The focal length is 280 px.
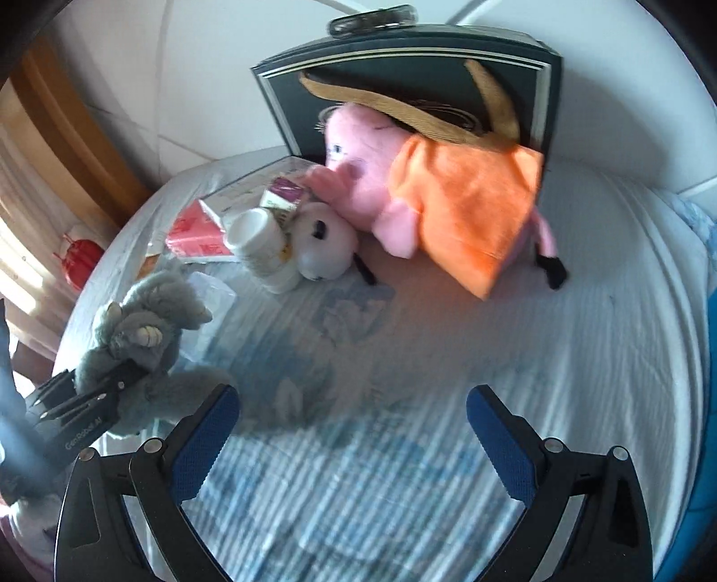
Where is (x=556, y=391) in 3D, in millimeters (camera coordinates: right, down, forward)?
(155, 68, 161)

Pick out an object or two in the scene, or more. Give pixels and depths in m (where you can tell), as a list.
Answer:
- white bottle [265,242]: 0.205 m
- orange dress [448,202]: 0.156 m
- grey plush [148,309]
- small white plush [321,242]: 0.217 m
- black box [403,81]: 0.154 m

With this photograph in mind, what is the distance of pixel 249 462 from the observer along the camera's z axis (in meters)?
0.20

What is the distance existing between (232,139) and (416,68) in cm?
41.7

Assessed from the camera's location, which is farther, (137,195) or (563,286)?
(137,195)

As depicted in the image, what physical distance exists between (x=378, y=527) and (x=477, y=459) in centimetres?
8.9

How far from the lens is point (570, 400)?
15.3 centimetres

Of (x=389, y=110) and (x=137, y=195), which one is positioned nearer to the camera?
(x=389, y=110)

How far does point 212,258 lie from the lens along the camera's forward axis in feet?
0.94

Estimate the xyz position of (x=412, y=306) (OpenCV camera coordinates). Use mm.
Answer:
(50, 4, 232)

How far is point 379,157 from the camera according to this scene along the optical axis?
17.9 centimetres

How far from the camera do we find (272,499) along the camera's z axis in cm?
18.4

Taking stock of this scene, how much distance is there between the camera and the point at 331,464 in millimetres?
189

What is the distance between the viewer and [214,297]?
0.918ft

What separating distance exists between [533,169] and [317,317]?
21.0 centimetres

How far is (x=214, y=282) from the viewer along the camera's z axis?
28.6 centimetres

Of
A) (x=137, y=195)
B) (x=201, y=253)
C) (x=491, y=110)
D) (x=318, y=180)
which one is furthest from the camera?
(x=137, y=195)

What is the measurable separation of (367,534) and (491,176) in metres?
0.27
